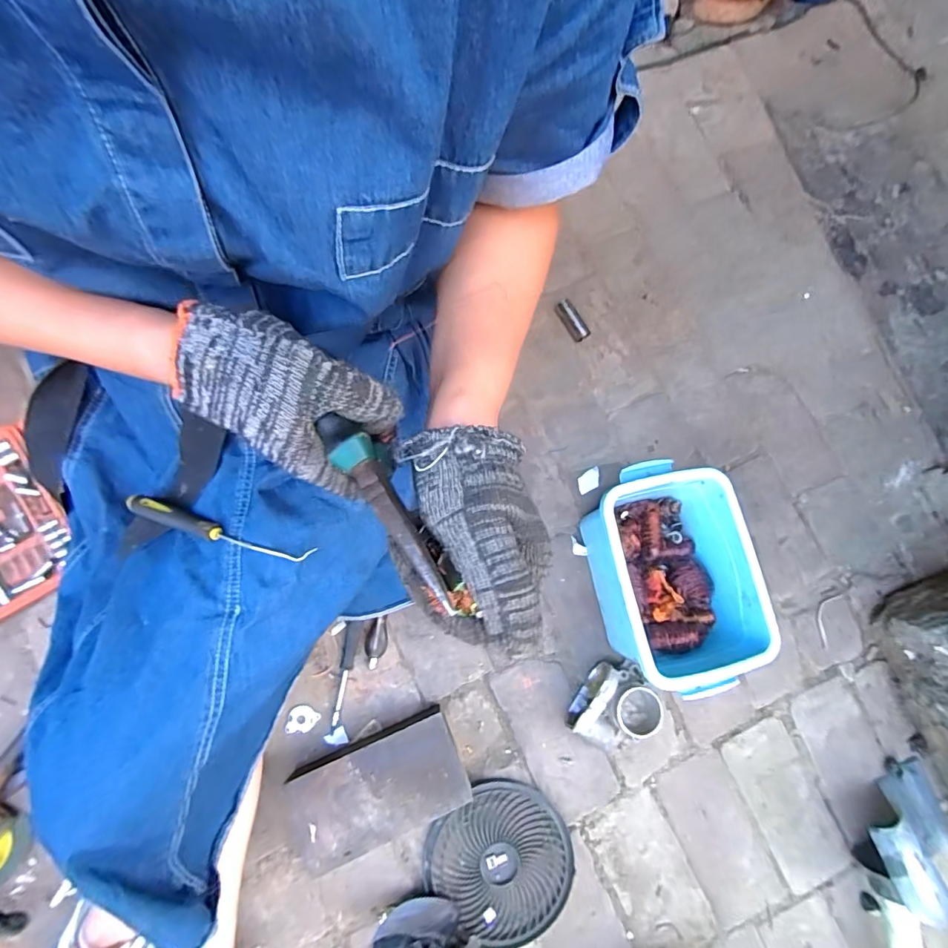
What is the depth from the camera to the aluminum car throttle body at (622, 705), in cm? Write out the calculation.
Edge pixels: (581, 684), (657, 731)
True span across the view: about 13.0 cm
Apparent span = sqrt((657 - 581)^2 + (731 - 684)^2) = 89 px
Focal length: about 480 px
Distance = focal length * true span / apparent span = 480 * 13.0 / 89 = 70.1 cm
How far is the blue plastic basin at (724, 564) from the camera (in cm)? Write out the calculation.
Edge pixels: (632, 464), (717, 695)
True span across the view: about 34.6 cm
Apparent span = sqrt((717 - 632)^2 + (695 - 464)^2) = 246 px
Distance = focal length * true span / apparent span = 480 * 34.6 / 246 = 67.5 cm
